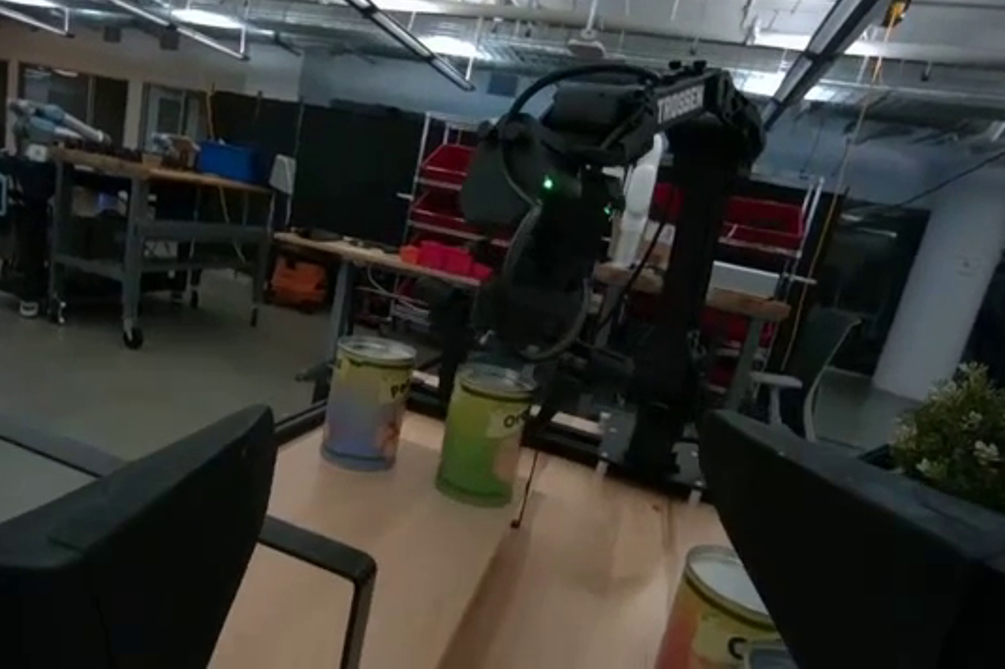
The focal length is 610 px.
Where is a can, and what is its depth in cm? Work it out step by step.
Pixel: (374, 359)
Edges: (356, 468), (378, 338)
Span in the image = sqrt((378 - 356)^2 + (468 - 338)^2) = 132 px
Actual span ≈ 11.1 cm
Distance from the camera = focal length * actual span / span in the image = 610 * 11.1 / 132 = 51.3 cm
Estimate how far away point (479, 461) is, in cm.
47.5
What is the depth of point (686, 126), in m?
0.634
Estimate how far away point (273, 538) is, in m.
0.155
